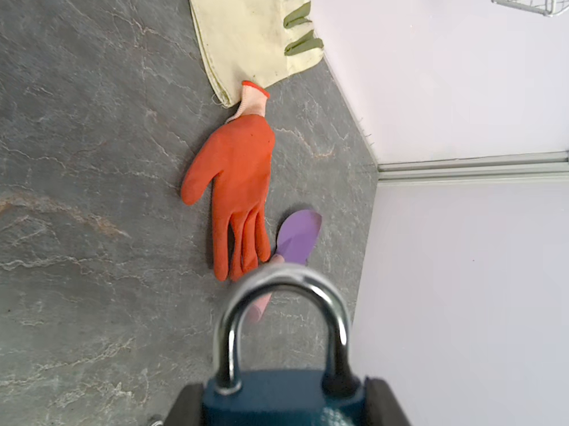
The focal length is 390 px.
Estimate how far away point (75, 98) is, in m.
0.29
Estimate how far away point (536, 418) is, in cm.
57.3
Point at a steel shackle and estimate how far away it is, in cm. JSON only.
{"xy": [277, 277], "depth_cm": 8.9}
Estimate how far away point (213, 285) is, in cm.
40.5
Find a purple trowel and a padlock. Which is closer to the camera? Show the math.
Purple trowel: pixel (296, 237), depth ≈ 53.1 cm
Padlock: pixel (281, 417), depth ≈ 8.1 cm
Comparison: 8.1 < 53.1
Answer: padlock
